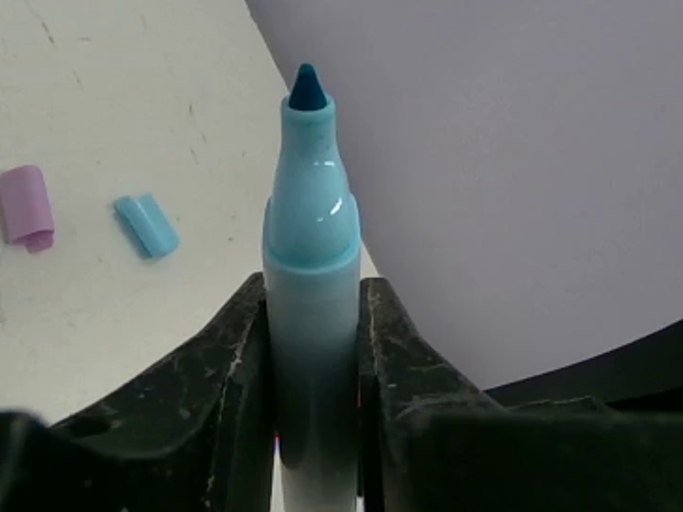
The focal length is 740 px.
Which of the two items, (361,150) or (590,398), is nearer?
(590,398)

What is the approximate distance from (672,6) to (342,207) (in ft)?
2.021

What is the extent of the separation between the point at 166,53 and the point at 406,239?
1.027ft

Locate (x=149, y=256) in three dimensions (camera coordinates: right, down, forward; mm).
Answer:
(-123, 0, 473)

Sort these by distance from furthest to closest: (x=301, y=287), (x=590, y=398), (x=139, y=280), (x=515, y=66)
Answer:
(x=515, y=66) → (x=139, y=280) → (x=590, y=398) → (x=301, y=287)

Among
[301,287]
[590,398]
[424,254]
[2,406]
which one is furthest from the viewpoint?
[424,254]

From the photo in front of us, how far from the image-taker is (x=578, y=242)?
69.1 centimetres

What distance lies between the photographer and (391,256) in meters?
0.771

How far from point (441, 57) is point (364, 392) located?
65.8cm

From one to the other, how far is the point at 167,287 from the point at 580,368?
0.342 meters

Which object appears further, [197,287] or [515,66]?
[515,66]

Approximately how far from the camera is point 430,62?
71.1 cm

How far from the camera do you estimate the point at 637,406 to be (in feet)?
0.560

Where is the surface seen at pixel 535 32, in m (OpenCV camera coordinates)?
(0.179, -0.206, 0.664)

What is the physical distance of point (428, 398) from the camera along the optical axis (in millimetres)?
87

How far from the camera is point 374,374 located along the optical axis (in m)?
0.095

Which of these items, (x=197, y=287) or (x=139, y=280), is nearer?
(x=139, y=280)

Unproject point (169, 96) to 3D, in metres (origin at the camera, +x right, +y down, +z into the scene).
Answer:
(-0.130, -0.121, 0.554)

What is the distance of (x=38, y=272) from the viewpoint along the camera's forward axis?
399 mm

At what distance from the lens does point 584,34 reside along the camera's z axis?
0.647 metres

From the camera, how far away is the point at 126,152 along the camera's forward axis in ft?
1.611

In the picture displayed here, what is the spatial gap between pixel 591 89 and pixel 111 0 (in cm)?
41.6

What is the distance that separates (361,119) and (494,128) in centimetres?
13.9
